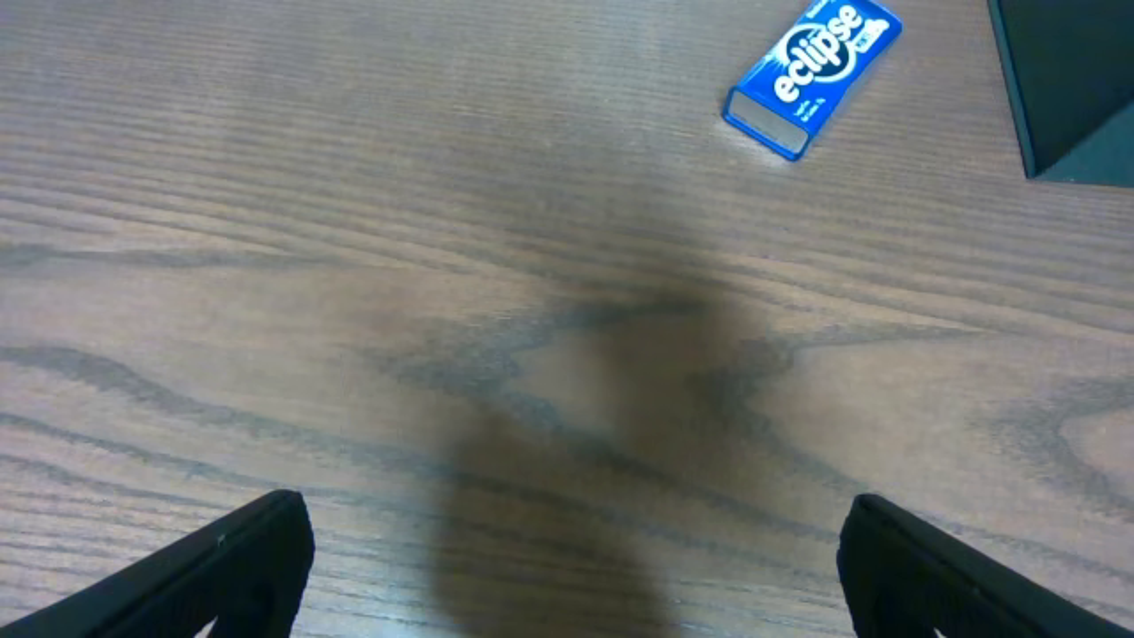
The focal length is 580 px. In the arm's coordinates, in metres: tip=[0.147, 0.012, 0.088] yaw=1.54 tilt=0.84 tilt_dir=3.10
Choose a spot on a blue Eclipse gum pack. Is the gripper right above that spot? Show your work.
Blue Eclipse gum pack: pixel (782, 103)
Spot straight below the gripper: (567, 537)
Gap right in the picture ≈ 0.084 m
Gap up in the picture ≈ 0.161 m
Picture right, in the arm's axes = (cos(yaw), sin(yaw)) = (cos(1.54), sin(1.54)) = (0.031, 1.000)
Picture up, in the arm's axes = (-sin(yaw), cos(yaw)) = (-1.000, 0.031)
Move = gap right · picture right + gap up · picture up = 0.084 · (0.031, 1.000) + 0.161 · (-1.000, 0.031) = (-0.158, 0.089) m
Target = tip + move = (0.147, 0.012) + (-0.158, 0.089) = (-0.011, 0.101) m
Distance to move = √((-0.158)² + 0.089²) = 0.181 m
Lined up (within 0.02 m)? 0.181 ≥ 0.02, so no
